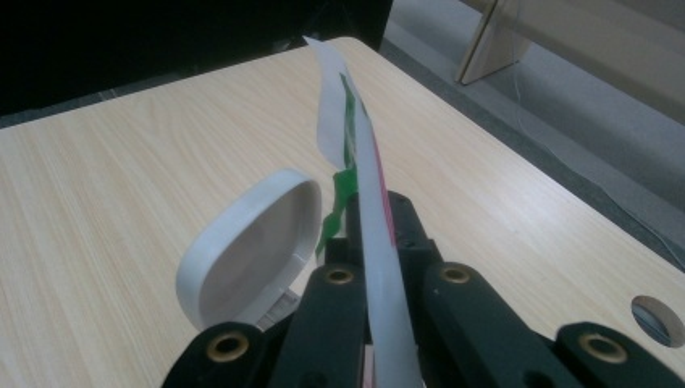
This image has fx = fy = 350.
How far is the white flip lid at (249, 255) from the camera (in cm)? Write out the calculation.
Physical size ~ 7.1 cm
Edge pixels: (189, 321), (316, 183)
Size in the image = sqrt((316 - 189)**2 + (321 - 183)**2) = 188 px
Distance from the camera = focal length * physical size / size in the image = 350 * 7.1 / 188 = 13.2 cm
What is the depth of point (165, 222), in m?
0.317
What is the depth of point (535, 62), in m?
2.012
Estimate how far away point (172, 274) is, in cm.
28.8
